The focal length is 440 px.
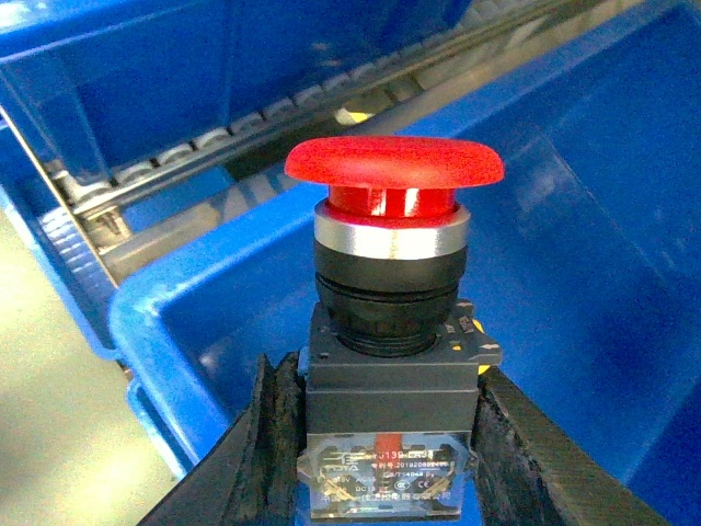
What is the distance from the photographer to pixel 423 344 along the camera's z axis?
8.6 centimetres

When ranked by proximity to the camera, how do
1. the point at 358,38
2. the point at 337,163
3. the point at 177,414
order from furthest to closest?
the point at 358,38 > the point at 177,414 > the point at 337,163

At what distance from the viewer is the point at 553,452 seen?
0.069 m

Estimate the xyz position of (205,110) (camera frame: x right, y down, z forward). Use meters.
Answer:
(-0.115, -0.125, 0.342)

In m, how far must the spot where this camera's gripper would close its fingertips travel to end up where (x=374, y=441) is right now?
0.018

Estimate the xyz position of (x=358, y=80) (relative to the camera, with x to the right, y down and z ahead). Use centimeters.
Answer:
(0.8, -19.6, 45.5)

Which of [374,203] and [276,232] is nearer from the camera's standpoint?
[374,203]

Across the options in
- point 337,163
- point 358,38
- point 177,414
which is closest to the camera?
point 337,163

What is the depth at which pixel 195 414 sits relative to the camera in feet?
0.496

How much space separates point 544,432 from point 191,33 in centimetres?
27.0

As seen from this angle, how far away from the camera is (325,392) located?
0.083 m

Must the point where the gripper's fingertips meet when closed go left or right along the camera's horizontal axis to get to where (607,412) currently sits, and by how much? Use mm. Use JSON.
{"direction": "right", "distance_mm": 227}

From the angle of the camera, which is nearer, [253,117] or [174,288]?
[174,288]

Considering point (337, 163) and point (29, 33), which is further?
point (29, 33)

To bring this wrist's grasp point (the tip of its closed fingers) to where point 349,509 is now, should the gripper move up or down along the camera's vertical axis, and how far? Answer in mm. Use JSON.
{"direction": "down", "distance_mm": 30}

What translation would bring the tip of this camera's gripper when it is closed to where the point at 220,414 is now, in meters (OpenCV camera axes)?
(-0.054, 0.029, 0.053)

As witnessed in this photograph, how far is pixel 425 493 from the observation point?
0.309ft

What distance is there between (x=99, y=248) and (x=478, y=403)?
0.328m

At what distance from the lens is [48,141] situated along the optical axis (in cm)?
27.1

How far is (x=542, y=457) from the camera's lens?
67 mm

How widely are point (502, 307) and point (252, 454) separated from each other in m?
0.364

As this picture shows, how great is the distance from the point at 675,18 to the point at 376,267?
1.405 feet

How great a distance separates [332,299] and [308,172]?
25 mm

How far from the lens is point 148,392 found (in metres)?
0.152

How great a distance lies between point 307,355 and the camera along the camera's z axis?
87 mm

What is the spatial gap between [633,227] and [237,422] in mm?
516

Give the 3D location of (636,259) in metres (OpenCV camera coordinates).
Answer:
(0.316, -0.010, 0.477)
